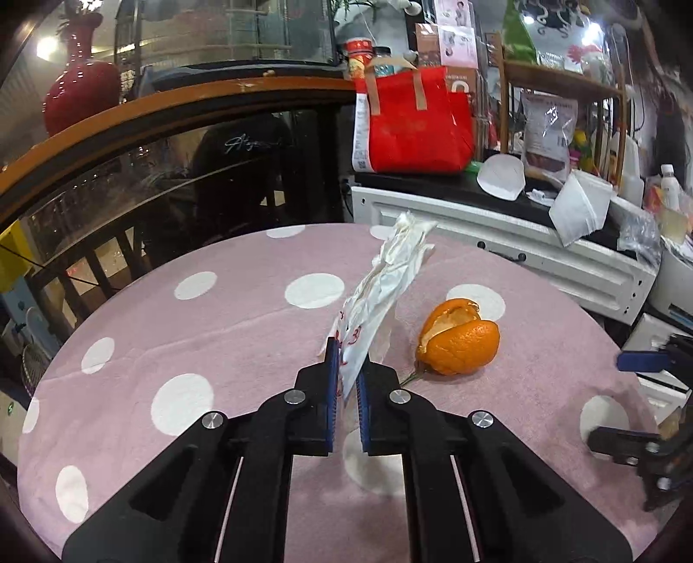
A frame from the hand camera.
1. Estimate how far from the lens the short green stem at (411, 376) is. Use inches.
~8.0 in
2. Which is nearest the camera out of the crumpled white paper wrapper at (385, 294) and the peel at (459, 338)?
the crumpled white paper wrapper
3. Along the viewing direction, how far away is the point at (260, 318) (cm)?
~27.6 cm
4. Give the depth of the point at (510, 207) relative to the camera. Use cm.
~44.8 cm
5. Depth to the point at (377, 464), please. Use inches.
~5.7 in
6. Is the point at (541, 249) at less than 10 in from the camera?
nope
